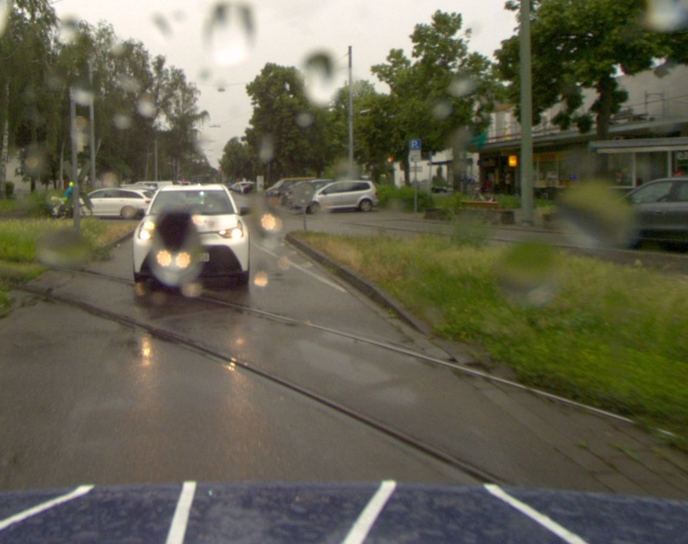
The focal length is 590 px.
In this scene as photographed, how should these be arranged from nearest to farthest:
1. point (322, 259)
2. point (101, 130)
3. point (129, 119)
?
point (322, 259), point (101, 130), point (129, 119)

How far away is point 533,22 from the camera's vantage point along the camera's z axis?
24.0m

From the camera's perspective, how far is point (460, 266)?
26.5ft

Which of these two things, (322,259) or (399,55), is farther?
(399,55)

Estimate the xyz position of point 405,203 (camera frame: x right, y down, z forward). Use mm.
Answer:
(2633, -3489, 30887)

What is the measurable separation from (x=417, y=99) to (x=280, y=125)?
1779cm

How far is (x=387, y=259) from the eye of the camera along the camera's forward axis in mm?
9610

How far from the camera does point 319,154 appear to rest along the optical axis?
6435 centimetres

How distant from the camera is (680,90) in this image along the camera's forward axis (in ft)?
95.2

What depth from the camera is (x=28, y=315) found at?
270 inches

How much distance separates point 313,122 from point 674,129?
109ft

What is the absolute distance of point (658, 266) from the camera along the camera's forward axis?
1284 centimetres

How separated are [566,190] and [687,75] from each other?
10339 mm

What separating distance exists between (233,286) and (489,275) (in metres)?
3.61

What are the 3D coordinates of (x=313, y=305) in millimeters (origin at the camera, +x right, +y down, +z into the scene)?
(-488, 428, 7972)

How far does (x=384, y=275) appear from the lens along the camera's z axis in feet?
28.3

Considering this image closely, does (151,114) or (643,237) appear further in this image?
(151,114)

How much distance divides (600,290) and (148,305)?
5238 mm

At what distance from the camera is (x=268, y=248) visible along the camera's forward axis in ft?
47.5

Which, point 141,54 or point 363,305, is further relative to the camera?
point 141,54

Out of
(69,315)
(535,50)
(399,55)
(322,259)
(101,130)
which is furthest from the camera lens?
(399,55)

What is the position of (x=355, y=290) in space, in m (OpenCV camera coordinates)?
(0.06, 0.24, 8.65)

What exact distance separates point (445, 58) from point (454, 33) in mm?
1683
